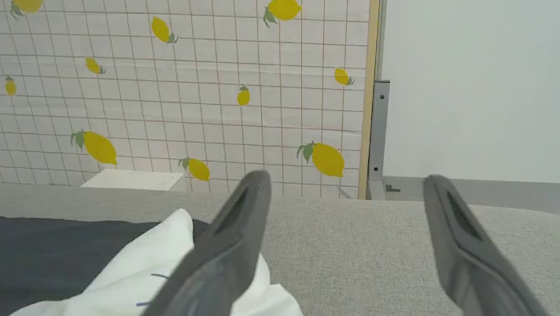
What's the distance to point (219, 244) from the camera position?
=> Point (219, 244) sits about 8.4 cm away.
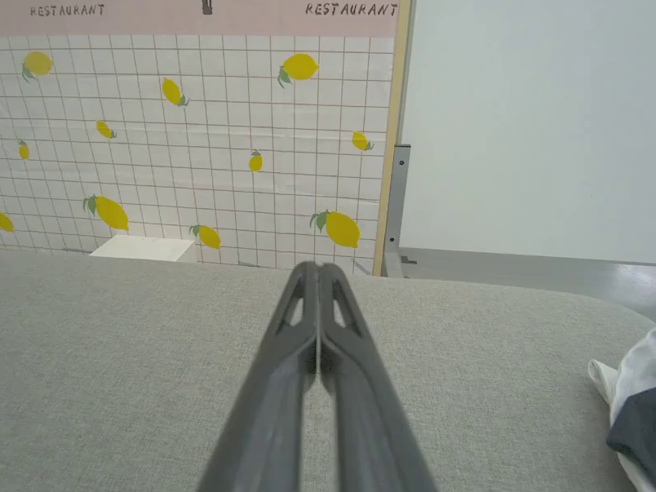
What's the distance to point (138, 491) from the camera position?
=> Point (138, 491) sits about 22.5 cm away.
